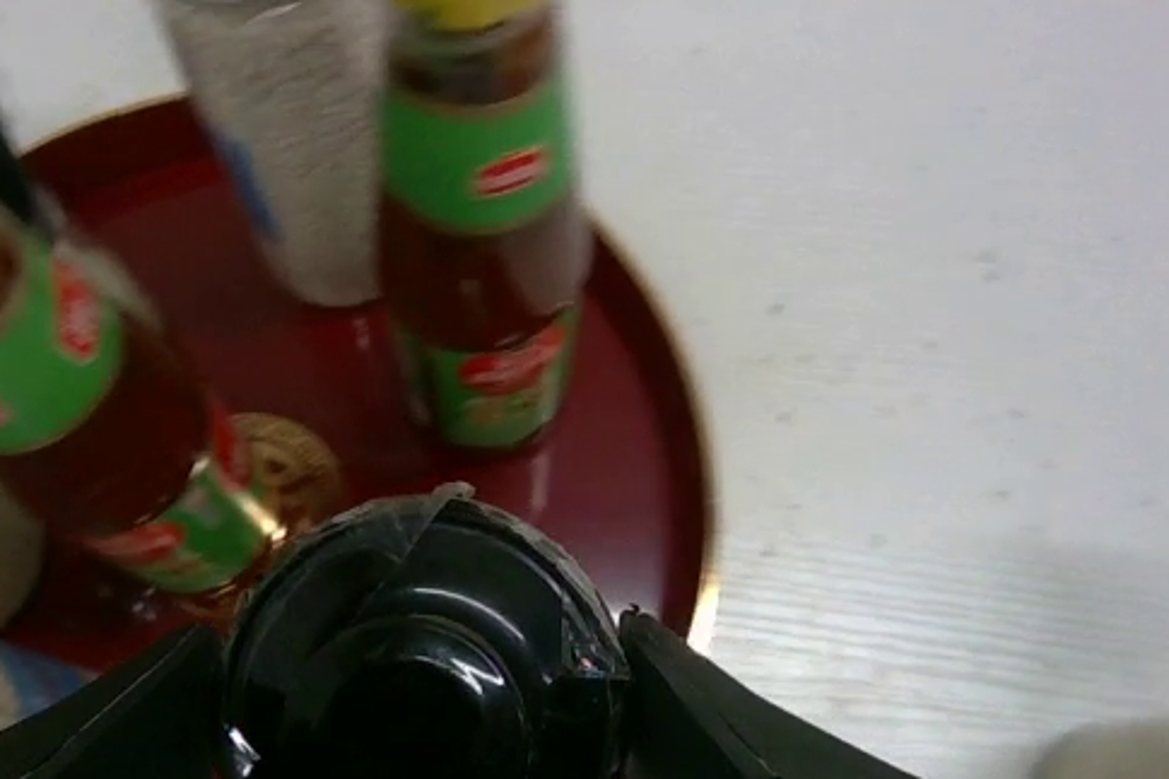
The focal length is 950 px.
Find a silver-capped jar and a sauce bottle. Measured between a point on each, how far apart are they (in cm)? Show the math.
Silver-capped jar: pixel (271, 15), depth ≈ 20.6 cm
Sauce bottle: pixel (485, 235), depth ≈ 19.3 cm
Offset in the image plane ≈ 7.0 cm
Depth offset = 20.6 − 19.3 = 1.3 cm
Straight-line distance = √(offset in the image plane² + depth offset²) = √(7.0² + 1.3²) = 7.1 cm
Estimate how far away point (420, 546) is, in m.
0.129
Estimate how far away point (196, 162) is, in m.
0.351
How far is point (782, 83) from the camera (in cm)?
35.3
